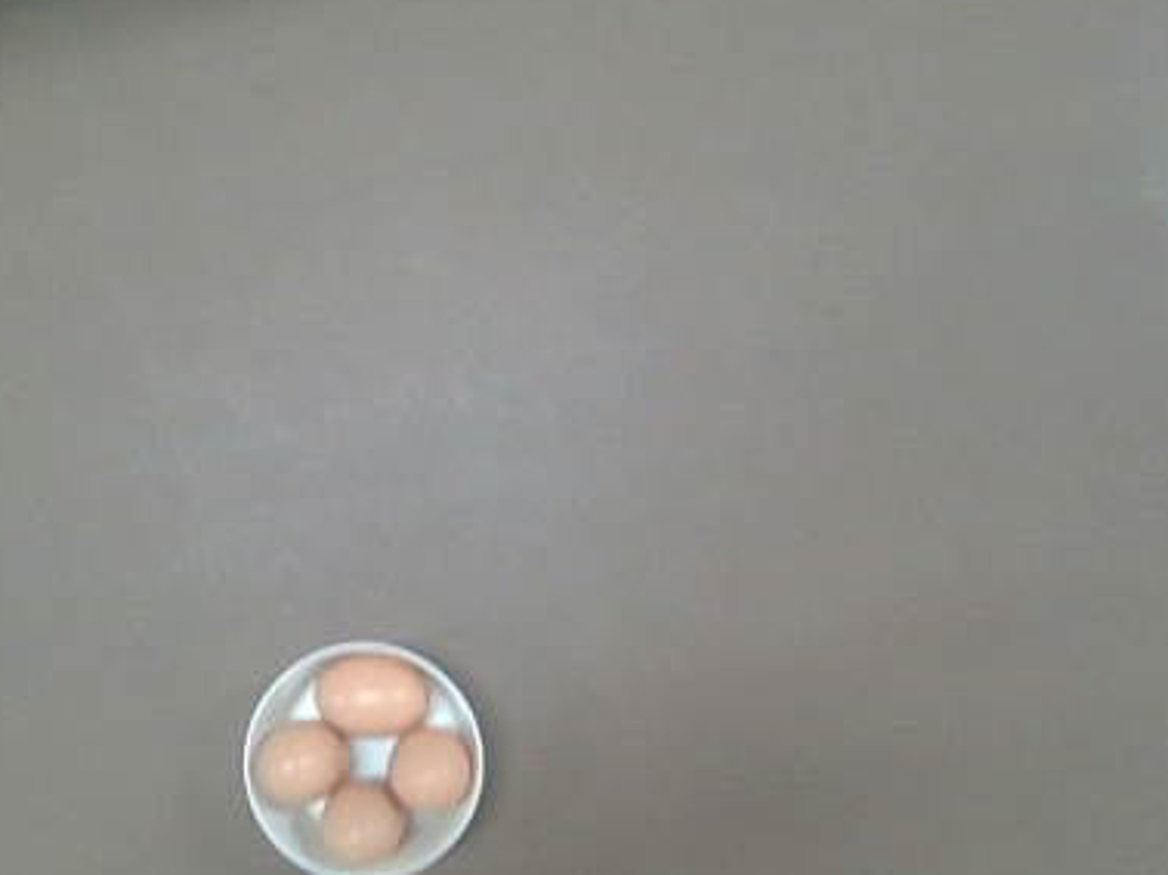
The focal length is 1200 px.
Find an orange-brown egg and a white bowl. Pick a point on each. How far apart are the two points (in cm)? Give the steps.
Orange-brown egg: pixel (431, 762), depth ≈ 59.2 cm
White bowl: pixel (431, 833), depth ≈ 60.1 cm
Offset in the image plane ≈ 3.8 cm
Depth offset = 60.1 - 59.2 = 0.9 cm
Distance = √(offset in the image plane² + depth offset²) = √(3.8² + 0.9²) = 3.9 cm
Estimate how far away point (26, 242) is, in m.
0.640
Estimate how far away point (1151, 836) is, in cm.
64.6
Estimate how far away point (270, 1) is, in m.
0.641
